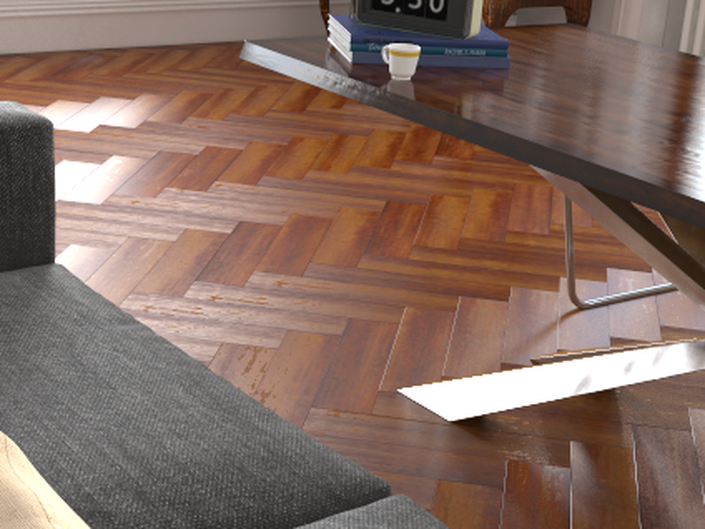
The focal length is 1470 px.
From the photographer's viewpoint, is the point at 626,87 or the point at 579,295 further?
the point at 579,295

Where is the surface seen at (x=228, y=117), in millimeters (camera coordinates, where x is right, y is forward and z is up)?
(-484, 5779, 574)

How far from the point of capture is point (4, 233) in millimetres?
2889

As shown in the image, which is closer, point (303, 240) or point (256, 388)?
point (256, 388)

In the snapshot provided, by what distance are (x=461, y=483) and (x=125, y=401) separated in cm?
92

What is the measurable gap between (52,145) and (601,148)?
1080mm

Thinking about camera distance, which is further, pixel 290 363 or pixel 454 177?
pixel 454 177

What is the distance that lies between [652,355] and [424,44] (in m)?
0.80

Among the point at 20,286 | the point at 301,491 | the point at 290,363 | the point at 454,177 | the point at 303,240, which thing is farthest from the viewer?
the point at 454,177

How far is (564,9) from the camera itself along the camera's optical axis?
6439 mm

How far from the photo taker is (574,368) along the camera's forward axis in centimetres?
307

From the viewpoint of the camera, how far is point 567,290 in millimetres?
3957

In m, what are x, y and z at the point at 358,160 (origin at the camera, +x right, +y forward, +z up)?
(0.02, 5.31, 0.37)

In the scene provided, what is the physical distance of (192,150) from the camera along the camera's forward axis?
17.3 ft

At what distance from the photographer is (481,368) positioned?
3539mm

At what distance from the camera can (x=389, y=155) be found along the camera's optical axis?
5410 millimetres

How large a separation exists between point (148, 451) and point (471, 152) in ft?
11.7

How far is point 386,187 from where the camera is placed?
16.4 ft

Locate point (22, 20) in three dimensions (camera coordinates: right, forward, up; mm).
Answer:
(-1468, 6592, 1082)

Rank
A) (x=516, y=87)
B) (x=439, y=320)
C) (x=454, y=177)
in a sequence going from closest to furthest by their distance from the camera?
(x=516, y=87) < (x=439, y=320) < (x=454, y=177)

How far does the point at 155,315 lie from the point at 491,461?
3.46 ft

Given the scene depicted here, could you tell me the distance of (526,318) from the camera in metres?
3.89

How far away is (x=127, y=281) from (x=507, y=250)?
1189 mm
